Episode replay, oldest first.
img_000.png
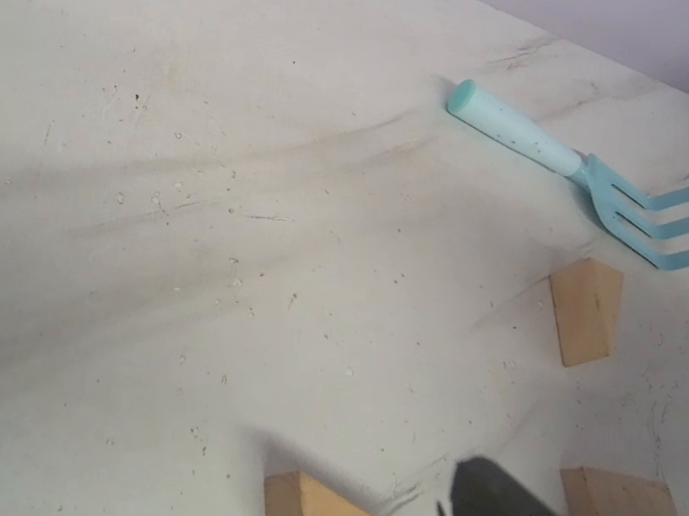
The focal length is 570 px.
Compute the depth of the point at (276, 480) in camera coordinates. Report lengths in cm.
25.2
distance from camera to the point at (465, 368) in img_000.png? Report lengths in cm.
35.5
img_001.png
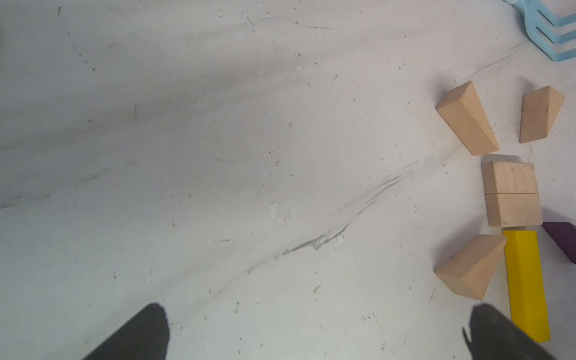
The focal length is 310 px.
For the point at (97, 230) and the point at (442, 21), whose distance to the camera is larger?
point at (442, 21)
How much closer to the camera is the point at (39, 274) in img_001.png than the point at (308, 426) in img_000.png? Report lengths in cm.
9.7
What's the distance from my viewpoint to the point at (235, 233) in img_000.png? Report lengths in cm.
29.7
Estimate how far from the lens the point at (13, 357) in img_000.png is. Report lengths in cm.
21.0
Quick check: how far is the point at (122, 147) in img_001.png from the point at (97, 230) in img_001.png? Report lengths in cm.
4.7
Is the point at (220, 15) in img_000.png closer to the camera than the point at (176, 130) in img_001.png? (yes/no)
No.
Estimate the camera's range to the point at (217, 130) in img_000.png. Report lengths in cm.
31.5
